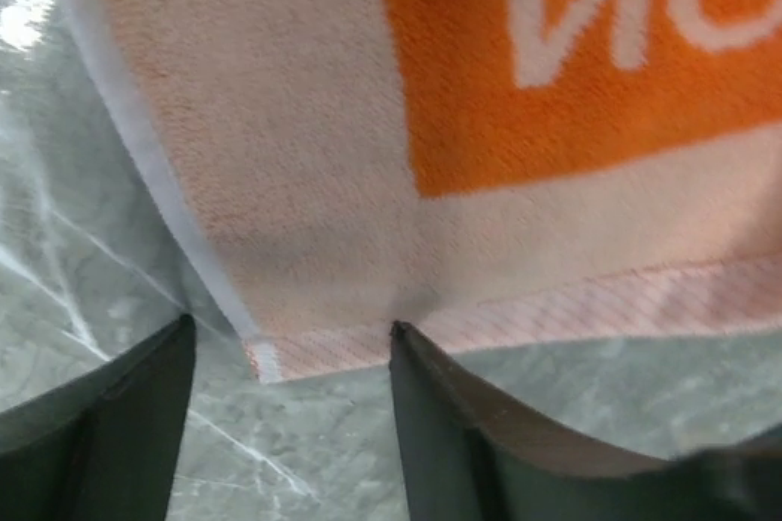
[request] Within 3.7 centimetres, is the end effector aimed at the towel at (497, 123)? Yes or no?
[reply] no
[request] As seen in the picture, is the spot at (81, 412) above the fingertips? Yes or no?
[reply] no
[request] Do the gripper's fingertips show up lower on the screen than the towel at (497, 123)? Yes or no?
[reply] yes
